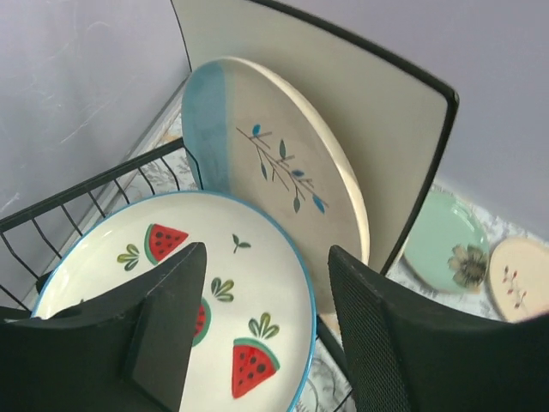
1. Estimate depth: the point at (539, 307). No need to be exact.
Close to 639 millimetres.
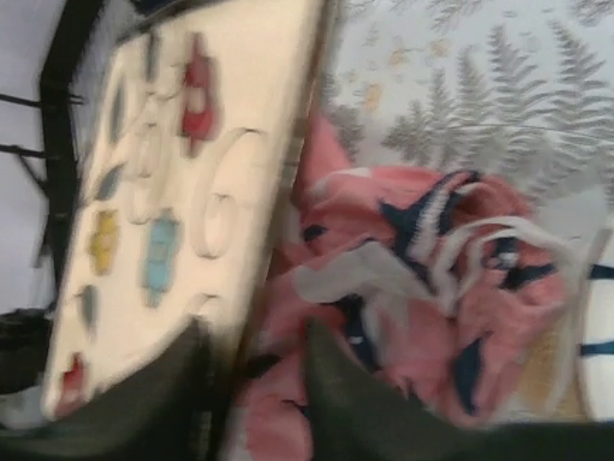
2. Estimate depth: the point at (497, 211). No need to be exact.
Close to 259 millimetres.
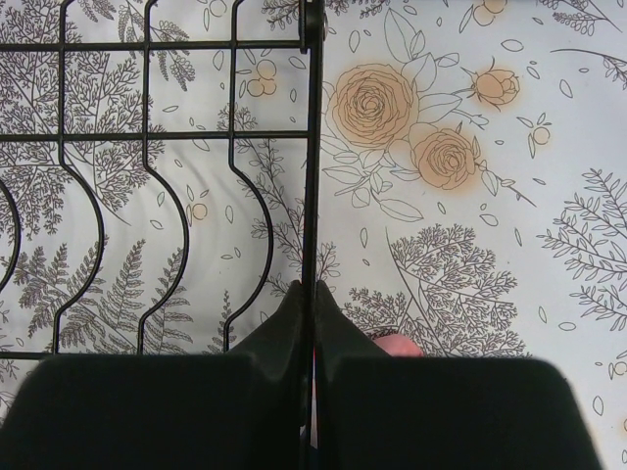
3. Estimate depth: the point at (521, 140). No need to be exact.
Close to 172 millimetres.
